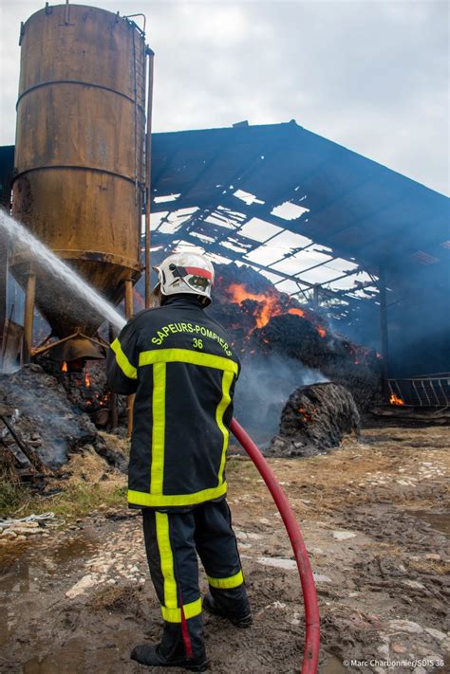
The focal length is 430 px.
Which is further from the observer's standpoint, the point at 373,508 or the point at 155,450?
the point at 373,508

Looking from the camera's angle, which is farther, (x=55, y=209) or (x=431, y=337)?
(x=431, y=337)

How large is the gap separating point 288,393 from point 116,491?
27.6 ft

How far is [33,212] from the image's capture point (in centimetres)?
564

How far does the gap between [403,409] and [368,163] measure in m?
7.65

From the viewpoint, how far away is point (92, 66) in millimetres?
5762

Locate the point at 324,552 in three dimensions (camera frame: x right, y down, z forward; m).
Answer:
(0.67, 1.46, 2.94)

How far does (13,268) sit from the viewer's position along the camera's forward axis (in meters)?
5.77

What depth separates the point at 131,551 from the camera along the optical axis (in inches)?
112

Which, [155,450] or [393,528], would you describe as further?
[393,528]

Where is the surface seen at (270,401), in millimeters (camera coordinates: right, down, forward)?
(1214, 1738, 11703)

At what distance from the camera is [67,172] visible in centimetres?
557

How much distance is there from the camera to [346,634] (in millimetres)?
1920

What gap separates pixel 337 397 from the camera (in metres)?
8.87

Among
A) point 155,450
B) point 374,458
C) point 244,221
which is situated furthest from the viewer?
point 244,221

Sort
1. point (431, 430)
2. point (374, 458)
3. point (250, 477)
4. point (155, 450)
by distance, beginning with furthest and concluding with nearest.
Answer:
point (431, 430) > point (374, 458) > point (250, 477) > point (155, 450)

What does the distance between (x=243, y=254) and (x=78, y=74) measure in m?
11.2

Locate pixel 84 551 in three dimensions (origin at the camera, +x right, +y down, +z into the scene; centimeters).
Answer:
(-94, 144, 293)

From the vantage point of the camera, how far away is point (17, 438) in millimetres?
4207

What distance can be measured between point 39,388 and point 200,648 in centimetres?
445

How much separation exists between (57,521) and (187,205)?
1025 centimetres

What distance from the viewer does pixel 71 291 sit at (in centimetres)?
580

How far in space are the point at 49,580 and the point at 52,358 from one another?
4078mm
